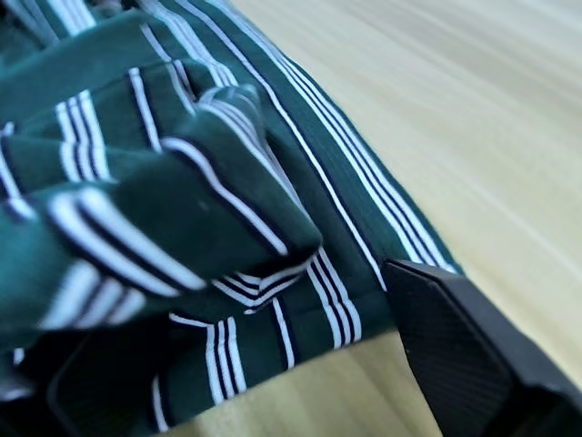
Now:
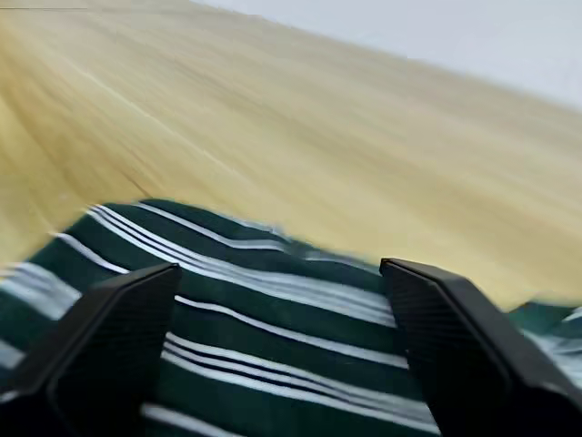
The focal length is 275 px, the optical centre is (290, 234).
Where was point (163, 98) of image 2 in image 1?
out of view
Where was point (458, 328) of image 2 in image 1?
on the gripper
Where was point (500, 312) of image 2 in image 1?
on the gripper
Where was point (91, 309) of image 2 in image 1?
on the gripper
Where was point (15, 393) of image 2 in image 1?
on the gripper
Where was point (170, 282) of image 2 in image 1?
on the gripper
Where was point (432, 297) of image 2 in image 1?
on the gripper
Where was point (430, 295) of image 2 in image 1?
on the gripper
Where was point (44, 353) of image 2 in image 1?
on the gripper
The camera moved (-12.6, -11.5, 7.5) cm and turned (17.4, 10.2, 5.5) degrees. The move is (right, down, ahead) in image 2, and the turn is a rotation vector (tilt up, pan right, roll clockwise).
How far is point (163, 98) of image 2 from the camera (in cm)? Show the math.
In image 1: out of view, so can't triangulate
Depth by eye ≈ 26.5 cm
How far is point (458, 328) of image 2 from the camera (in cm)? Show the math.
In image 1: it moves with the camera, so can't triangulate
Depth by eye ≈ 6.0 cm
